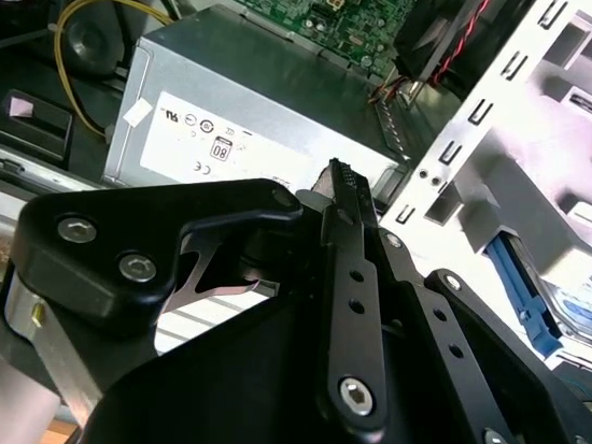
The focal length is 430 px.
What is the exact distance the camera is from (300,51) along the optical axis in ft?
1.03

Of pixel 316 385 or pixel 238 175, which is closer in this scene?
pixel 316 385

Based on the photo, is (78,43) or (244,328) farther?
(78,43)

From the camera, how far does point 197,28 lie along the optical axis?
0.24m

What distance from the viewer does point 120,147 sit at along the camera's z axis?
216 millimetres

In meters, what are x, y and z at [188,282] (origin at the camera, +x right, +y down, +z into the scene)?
(-0.026, 0.014, 0.103)

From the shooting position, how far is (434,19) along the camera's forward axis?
0.21m

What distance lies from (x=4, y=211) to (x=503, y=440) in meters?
0.50

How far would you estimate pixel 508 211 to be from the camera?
0.33m

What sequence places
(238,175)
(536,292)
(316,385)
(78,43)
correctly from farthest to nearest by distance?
(78,43)
(536,292)
(238,175)
(316,385)

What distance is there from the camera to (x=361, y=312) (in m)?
0.09

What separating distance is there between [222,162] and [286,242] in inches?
4.51

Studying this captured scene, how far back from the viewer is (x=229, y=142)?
0.21m

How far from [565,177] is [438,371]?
1.199 feet

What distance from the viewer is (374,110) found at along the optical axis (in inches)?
10.61

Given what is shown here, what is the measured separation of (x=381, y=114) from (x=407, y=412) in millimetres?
218

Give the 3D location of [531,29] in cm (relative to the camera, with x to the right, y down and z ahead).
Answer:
(9.1, -7.5, 16.0)

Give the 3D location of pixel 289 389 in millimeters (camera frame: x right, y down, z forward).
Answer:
(-1, 28, 71)

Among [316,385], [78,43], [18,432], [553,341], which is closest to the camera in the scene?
[316,385]

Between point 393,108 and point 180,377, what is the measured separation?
0.870 feet

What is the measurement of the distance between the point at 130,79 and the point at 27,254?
0.478 ft

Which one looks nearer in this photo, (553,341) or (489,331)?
(489,331)

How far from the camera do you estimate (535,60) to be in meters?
0.17
